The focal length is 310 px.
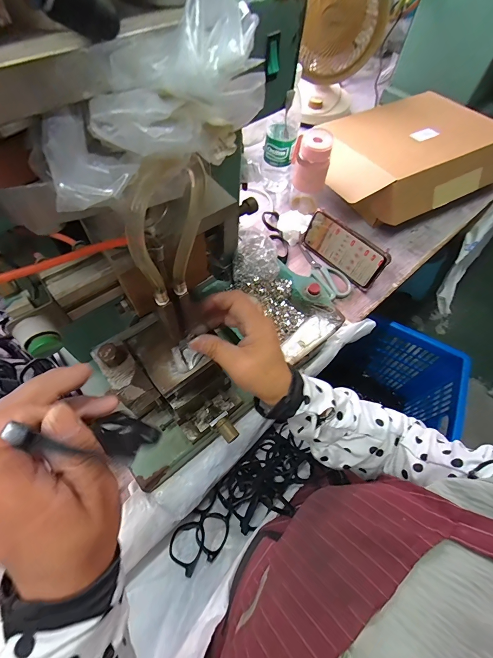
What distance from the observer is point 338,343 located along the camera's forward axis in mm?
530

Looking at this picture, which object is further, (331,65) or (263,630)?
(331,65)

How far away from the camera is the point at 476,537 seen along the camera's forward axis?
21.0cm

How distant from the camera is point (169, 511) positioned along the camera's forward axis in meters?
0.399

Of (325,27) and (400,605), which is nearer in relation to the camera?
(400,605)

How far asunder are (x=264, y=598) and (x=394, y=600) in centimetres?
10.1

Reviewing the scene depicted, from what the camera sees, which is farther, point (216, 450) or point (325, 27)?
point (325, 27)

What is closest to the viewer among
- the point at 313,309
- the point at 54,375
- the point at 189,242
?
the point at 54,375

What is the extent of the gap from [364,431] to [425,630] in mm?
157

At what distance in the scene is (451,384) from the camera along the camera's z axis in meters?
0.916

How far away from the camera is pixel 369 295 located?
58.9 centimetres

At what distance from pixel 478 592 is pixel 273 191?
0.743 meters

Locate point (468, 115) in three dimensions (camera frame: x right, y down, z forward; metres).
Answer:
(0.533, -0.513, 0.749)

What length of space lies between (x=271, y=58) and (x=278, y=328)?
0.314 meters

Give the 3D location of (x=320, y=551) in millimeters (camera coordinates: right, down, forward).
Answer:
(62, 184, 259)

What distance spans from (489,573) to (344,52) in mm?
1007

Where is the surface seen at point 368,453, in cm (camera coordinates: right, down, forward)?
(13.0, 13.2, 33.2)

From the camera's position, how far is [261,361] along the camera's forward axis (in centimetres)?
28.2

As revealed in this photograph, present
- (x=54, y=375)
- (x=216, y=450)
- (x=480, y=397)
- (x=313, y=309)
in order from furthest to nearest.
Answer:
(x=480, y=397) > (x=313, y=309) > (x=216, y=450) > (x=54, y=375)

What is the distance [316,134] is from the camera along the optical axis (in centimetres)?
57.4

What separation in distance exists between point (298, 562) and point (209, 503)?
0.288 meters

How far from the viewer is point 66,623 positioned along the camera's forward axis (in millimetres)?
161

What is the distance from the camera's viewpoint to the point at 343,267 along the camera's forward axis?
0.604m
